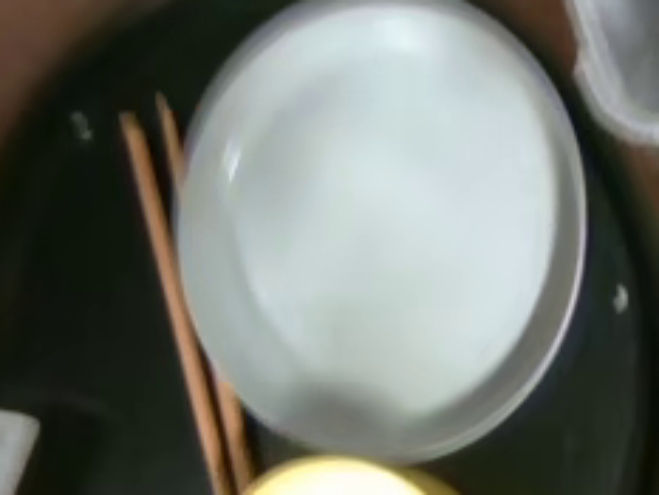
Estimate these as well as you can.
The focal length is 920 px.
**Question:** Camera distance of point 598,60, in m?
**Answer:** Its depth is about 0.236m.

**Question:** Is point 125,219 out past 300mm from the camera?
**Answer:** Yes

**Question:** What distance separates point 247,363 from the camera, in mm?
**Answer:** I'd say 411mm.

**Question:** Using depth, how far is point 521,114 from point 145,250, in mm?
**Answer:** Best guess: 198mm.

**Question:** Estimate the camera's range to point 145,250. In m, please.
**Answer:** That's 0.459m.

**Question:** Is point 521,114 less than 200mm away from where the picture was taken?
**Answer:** No

